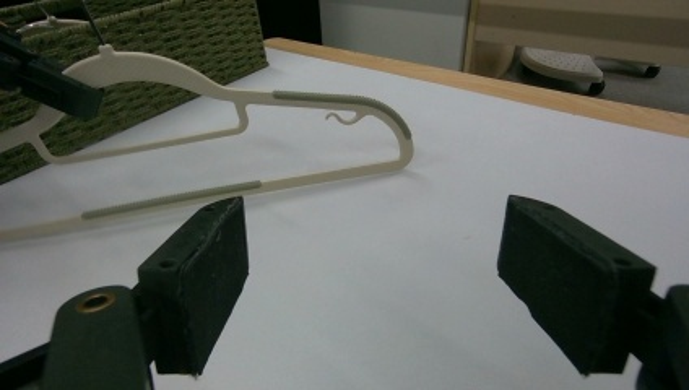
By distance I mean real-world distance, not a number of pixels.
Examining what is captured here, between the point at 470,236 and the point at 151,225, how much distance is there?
0.842 ft

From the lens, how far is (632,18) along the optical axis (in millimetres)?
1079

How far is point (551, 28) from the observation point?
1233mm

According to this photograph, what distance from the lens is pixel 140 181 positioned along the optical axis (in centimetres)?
34.7

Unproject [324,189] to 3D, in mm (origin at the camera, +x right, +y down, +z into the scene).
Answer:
(-17, -5, 311)

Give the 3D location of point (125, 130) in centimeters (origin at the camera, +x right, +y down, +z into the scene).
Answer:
(-26.8, -7.9, 43.3)

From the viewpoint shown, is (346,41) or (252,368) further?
(346,41)

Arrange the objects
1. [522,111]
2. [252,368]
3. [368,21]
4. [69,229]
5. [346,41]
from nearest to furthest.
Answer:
[252,368]
[69,229]
[522,111]
[368,21]
[346,41]

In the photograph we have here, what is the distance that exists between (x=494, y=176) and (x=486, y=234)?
2.78 inches

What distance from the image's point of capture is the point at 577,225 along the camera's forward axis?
0.258 ft

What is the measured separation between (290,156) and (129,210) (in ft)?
0.493

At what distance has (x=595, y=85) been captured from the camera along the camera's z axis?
1.609 meters

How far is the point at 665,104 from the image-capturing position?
147.5cm

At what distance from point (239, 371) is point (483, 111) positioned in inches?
13.47

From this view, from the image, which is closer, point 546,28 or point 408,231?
point 408,231

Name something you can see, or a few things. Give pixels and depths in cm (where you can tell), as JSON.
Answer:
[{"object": "hanger", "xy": [246, 98]}, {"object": "basket", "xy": [195, 39], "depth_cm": 46.0}]

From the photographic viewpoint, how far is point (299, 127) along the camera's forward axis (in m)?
0.400

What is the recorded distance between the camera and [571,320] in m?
0.073
